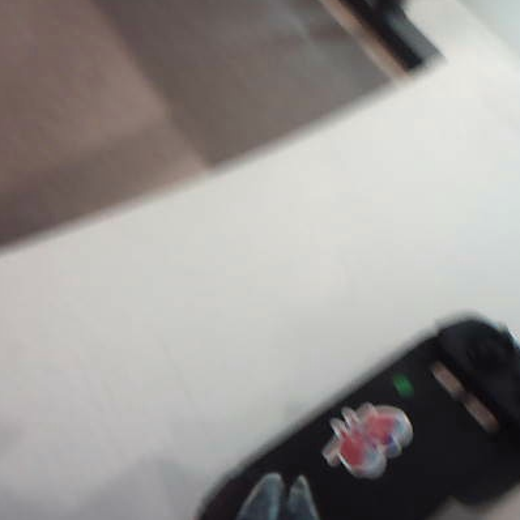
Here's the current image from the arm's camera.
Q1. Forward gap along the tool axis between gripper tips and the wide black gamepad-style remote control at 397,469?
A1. 6.1 inches

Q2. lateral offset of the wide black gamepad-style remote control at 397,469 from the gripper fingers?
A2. 1.5 inches to the right

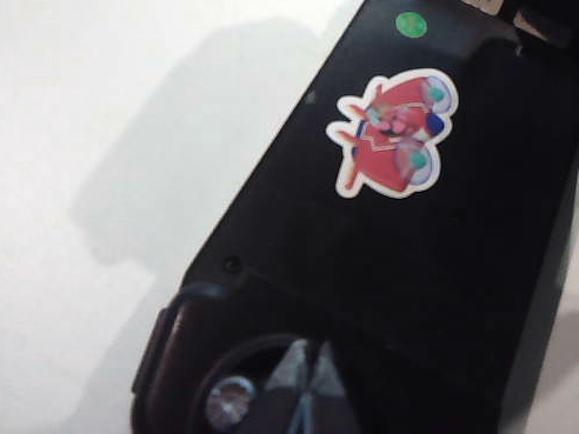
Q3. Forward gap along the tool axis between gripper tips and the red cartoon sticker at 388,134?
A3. 2.6 inches

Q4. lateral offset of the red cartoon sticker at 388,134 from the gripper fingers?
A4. 0.6 inches to the right

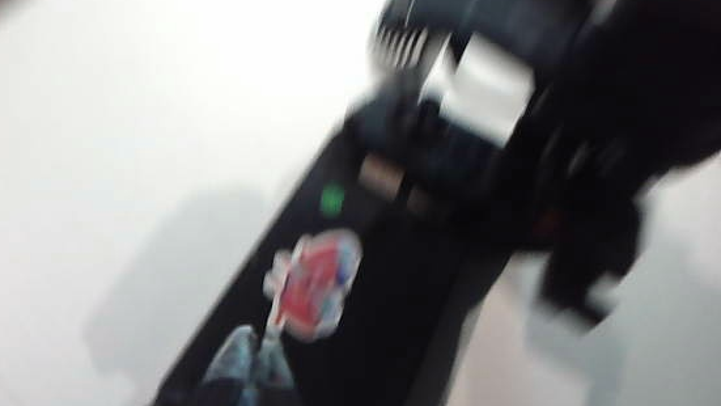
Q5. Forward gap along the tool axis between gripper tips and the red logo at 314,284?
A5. 4.6 inches

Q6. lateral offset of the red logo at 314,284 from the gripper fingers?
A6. 0.3 inches to the right

